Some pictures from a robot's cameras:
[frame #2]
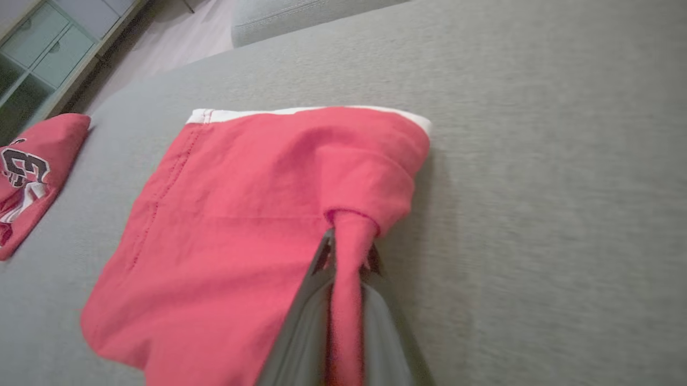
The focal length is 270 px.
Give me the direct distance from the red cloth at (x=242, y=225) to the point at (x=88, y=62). Roughly 232.9 centimeters.
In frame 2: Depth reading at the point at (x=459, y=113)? Roughly 16.5 centimeters.
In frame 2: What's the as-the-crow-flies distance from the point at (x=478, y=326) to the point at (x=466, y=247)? Roughly 3.7 centimeters.
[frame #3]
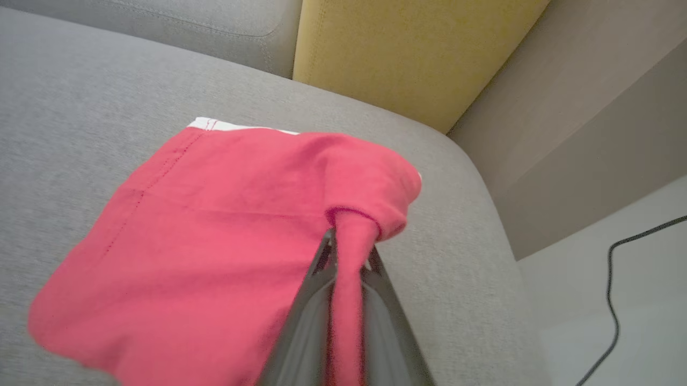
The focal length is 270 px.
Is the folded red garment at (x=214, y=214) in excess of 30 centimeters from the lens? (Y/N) N.
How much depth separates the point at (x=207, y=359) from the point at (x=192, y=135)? Roughly 7.3 centimeters.
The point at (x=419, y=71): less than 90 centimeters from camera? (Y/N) Y.
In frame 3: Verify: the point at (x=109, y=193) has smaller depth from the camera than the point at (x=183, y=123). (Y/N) Y.
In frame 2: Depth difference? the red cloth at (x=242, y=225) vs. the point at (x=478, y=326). Roughly 3.1 centimeters.
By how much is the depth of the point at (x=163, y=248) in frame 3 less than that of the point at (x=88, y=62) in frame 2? 143.7 centimeters.
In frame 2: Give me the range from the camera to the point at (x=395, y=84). Roughly 19.3 centimeters.
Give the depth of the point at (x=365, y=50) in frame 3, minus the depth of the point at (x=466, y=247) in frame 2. 25.9 centimeters.
